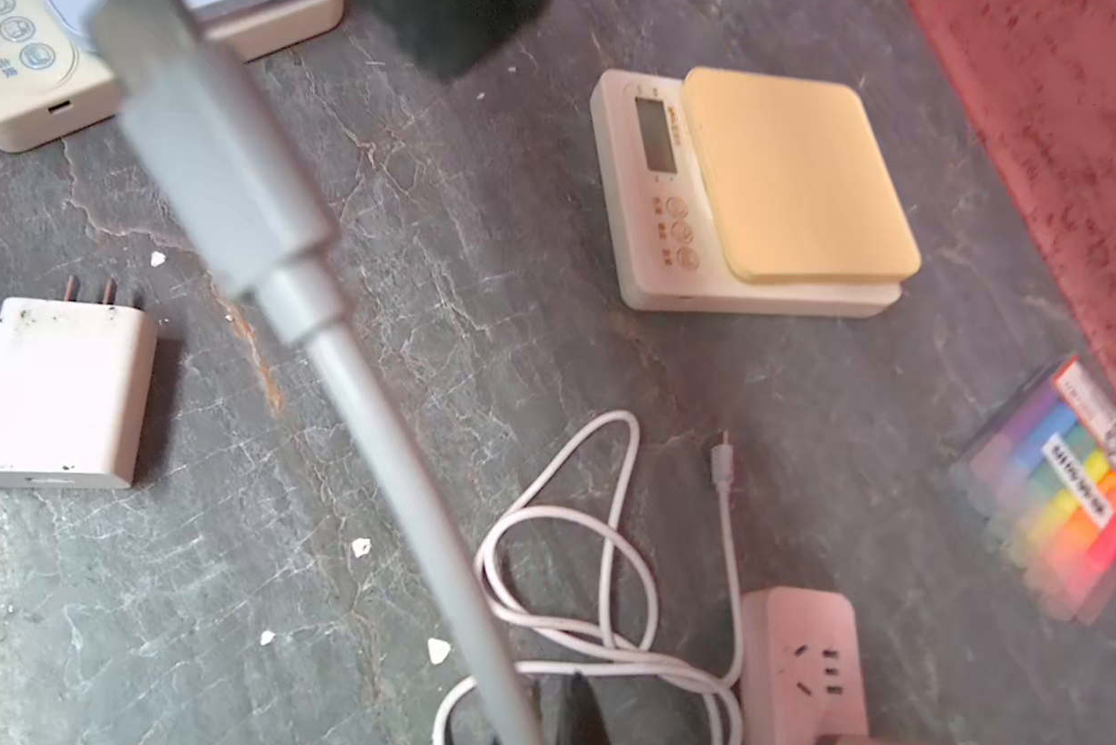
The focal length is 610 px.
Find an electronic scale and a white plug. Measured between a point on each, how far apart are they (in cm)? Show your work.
Electronic scale: at (751, 201), depth ≈ 32.3 cm
White plug: at (53, 431), depth ≈ 20.4 cm
Difference across the image ≈ 29.7 cm
Depth difference = 32.3 − 20.4 = 11.9 cm
Total distance = √(difference across the image² + depth difference²) = √(29.7² + 11.9²) = 32.0 cm
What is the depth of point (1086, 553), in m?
0.334
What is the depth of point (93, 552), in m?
0.217
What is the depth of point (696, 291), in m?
0.311
